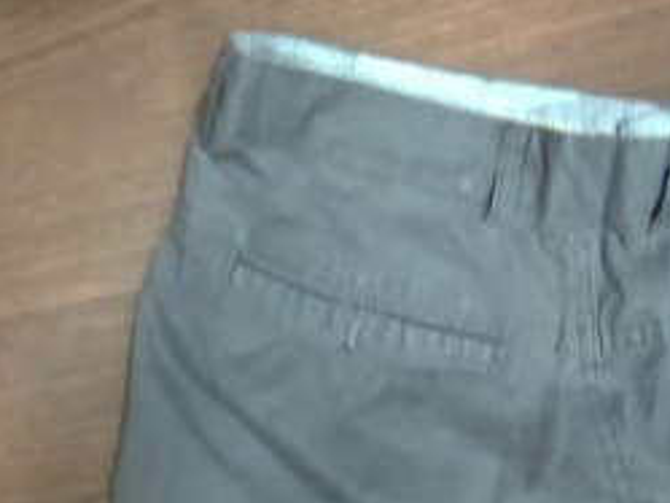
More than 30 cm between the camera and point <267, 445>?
yes
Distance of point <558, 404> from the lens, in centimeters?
Point <558, 404> sits 41.6 cm from the camera.
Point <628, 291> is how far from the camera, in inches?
Seen from the camera, point <628, 291> lies at a depth of 17.0 in.
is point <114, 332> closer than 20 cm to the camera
no
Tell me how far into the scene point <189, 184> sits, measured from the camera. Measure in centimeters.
Point <189, 184> is at a depth of 42.5 cm.
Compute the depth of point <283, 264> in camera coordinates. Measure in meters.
In this image, the depth of point <283, 264> is roughly 0.420 m.
